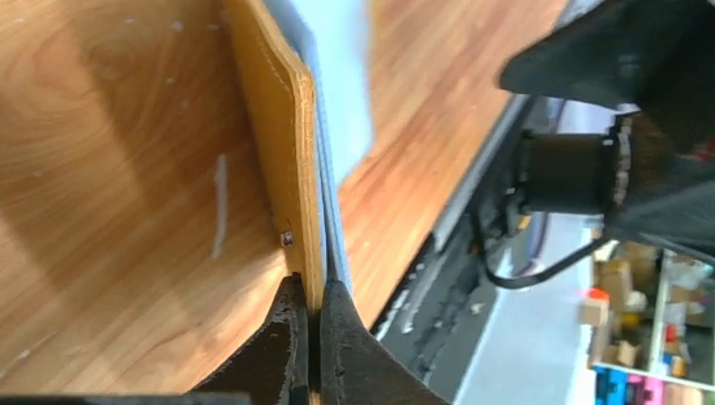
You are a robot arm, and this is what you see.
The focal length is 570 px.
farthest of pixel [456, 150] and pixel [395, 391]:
pixel [456, 150]
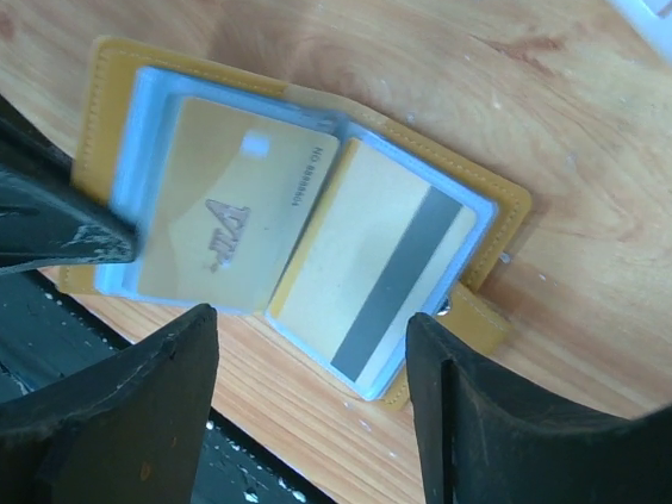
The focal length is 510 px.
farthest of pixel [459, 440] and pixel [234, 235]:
pixel [234, 235]
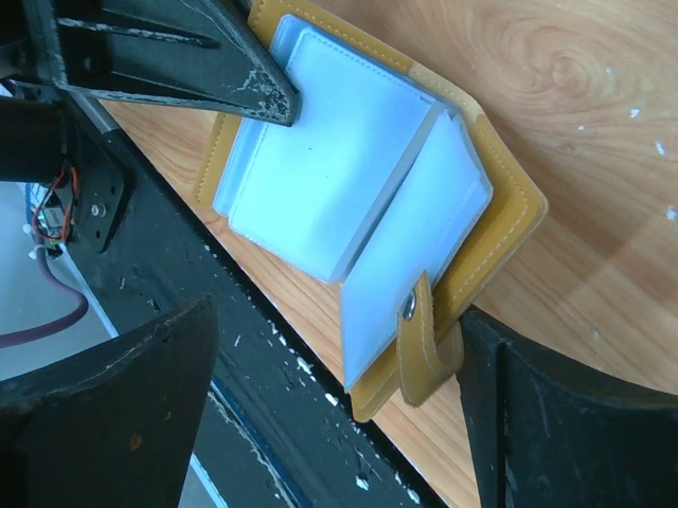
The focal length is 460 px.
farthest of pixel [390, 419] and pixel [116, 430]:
pixel [390, 419]
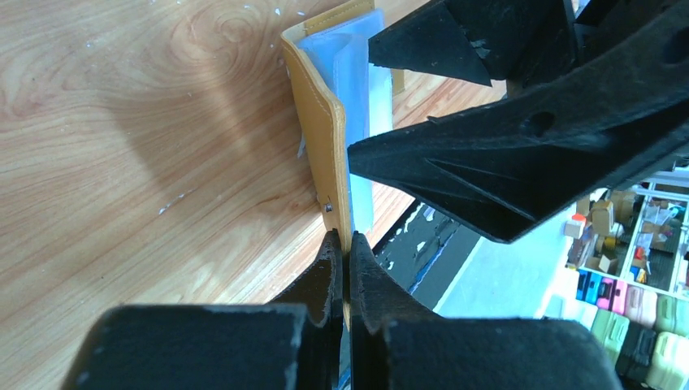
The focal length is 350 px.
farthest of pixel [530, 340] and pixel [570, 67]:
pixel [570, 67]
